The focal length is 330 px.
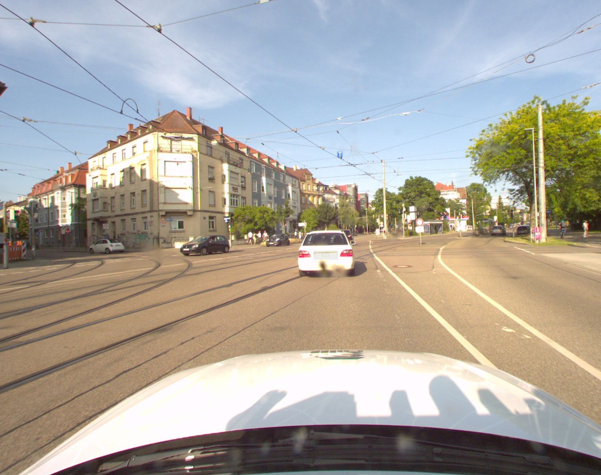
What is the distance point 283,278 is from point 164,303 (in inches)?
140

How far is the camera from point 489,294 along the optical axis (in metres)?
6.89

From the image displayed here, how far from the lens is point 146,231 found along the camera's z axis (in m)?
43.3

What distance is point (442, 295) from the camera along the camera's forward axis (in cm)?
705

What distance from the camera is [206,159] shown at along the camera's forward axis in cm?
4467

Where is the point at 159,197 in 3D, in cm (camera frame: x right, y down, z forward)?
(-1683, -486, 4121)

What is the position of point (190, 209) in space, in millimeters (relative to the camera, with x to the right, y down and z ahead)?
(-13520, -3510, 42088)

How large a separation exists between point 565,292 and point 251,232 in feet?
127

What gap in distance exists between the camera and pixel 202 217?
143ft

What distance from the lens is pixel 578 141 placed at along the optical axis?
82.1 feet

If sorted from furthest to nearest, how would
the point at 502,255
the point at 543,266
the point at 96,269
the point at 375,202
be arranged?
the point at 375,202 > the point at 96,269 > the point at 502,255 > the point at 543,266

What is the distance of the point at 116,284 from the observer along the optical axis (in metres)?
10.9

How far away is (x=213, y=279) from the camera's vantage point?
10.8 m

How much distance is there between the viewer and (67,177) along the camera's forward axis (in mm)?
63091

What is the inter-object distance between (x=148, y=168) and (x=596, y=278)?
44.3 metres

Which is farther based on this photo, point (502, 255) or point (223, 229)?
point (223, 229)

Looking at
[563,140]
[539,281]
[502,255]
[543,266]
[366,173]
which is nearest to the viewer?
[539,281]

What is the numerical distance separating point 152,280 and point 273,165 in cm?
6040

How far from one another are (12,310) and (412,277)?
9561mm

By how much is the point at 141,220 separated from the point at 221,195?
10.5 meters

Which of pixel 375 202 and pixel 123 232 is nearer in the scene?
pixel 123 232

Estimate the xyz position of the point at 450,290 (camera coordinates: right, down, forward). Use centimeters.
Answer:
(356, 124, 744)

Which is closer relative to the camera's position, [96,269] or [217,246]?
[96,269]
